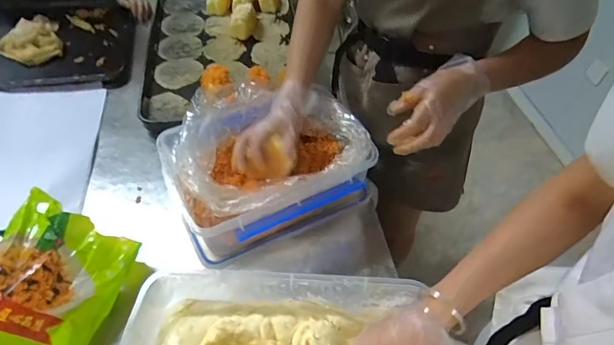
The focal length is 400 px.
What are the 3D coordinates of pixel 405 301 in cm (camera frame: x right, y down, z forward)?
(14.3, 18.7, 58.1)

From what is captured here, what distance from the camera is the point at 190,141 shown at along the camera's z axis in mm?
708

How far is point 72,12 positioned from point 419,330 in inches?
47.12

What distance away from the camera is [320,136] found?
2.616ft

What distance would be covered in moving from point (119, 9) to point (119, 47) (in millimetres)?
135

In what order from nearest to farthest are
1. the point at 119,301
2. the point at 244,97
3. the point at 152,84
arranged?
the point at 119,301 → the point at 244,97 → the point at 152,84

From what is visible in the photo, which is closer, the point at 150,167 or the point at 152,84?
the point at 150,167

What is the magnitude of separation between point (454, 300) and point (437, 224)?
1.21 metres

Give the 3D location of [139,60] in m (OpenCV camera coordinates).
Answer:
(-0.425, -0.285, 1.015)

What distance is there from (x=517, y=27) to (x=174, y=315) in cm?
73.1

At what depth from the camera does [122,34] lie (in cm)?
110.4

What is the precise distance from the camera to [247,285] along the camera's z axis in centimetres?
58.0

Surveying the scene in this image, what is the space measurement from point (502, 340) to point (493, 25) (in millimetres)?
505

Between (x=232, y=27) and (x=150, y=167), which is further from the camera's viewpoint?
(x=232, y=27)

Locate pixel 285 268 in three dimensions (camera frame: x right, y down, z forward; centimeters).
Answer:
(-3.9, 17.2, 71.3)

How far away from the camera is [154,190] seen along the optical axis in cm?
80.7

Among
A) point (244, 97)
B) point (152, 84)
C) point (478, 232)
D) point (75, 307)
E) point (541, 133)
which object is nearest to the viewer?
point (75, 307)

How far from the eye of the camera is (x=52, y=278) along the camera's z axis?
58.5 centimetres

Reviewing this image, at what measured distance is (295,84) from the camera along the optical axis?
0.74 metres

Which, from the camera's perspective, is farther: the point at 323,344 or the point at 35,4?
the point at 35,4

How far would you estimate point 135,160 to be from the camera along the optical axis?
2.795ft

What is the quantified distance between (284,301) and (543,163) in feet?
5.64

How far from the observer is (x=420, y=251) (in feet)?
4.89
